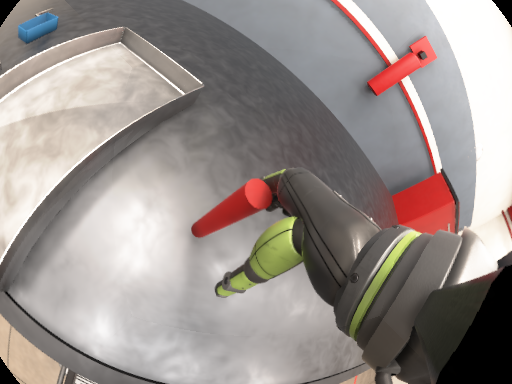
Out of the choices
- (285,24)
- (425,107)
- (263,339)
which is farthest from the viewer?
(425,107)

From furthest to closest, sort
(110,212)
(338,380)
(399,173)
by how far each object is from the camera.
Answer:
(399,173), (338,380), (110,212)

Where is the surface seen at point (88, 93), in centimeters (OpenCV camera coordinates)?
(-34.7, -20.4, 22.6)

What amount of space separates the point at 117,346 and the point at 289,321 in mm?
327

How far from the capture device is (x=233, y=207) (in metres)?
0.167

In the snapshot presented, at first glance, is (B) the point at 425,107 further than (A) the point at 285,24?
Yes

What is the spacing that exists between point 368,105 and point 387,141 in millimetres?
482

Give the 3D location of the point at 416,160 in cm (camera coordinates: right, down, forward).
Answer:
(189.6, -37.2, 156.1)

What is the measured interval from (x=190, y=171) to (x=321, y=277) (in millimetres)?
308

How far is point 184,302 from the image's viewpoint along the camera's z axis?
0.228 m

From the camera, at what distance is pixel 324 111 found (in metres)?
1.128

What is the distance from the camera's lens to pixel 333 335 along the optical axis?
0.374 m

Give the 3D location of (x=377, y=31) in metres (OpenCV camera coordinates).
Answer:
(0.953, -1.258, 0.809)

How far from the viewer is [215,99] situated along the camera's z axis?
1.508 ft

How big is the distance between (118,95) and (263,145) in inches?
15.53

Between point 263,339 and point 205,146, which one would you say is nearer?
point 263,339

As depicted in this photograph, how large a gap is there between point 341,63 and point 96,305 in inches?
72.28

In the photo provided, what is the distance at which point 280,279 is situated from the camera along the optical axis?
1.161 ft

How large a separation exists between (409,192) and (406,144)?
22.72 inches

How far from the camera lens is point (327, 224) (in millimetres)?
80

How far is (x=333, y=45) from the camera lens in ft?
3.453

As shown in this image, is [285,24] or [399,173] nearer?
[285,24]

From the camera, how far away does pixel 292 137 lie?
635 mm
